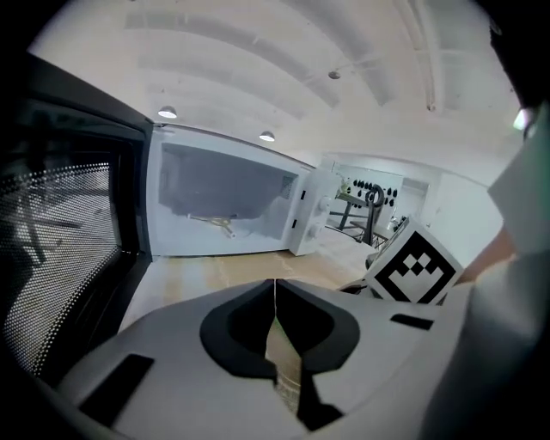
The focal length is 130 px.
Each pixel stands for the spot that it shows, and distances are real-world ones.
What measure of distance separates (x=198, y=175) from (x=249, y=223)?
0.246 meters

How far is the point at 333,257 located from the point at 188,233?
18.02 inches

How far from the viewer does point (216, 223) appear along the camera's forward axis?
36.4 centimetres

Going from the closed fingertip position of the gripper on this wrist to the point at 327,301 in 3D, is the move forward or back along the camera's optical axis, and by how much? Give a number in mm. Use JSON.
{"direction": "back", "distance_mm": 44}

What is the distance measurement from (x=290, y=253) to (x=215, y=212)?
29.2 cm

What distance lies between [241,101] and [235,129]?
4.599 feet

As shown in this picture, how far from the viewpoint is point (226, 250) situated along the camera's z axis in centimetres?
28.6

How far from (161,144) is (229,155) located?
11.6cm

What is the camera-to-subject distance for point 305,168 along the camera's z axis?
300 millimetres

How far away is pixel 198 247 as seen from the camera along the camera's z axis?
24.9 cm

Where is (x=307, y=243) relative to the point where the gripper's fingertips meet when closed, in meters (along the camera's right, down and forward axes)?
(0.087, 0.021, 0.251)

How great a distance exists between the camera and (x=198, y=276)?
0.219 m

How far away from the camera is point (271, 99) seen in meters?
3.176

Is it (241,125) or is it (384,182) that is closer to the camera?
(384,182)

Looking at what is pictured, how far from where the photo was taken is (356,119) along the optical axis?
261.0 cm

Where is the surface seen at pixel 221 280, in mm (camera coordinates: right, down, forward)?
(-102, 122, 228)

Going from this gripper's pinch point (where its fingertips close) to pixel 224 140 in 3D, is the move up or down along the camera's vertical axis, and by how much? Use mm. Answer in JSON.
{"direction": "up", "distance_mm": 186}

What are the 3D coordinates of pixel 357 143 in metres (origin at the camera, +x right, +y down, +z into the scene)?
(2.114, -1.908, 2.712)

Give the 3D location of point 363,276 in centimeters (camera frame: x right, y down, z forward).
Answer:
(28.2, 18.5, 34.4)

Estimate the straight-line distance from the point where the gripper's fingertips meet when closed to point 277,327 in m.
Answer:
0.126

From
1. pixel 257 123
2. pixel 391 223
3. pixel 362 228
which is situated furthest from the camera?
pixel 257 123

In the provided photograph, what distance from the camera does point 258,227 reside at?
0.425 meters

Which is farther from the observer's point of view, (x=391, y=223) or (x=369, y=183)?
(x=369, y=183)

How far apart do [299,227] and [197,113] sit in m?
6.147

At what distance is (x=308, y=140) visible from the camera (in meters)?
3.825

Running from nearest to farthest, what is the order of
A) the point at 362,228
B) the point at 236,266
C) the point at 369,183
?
the point at 236,266
the point at 362,228
the point at 369,183

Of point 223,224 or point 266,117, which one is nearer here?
point 223,224
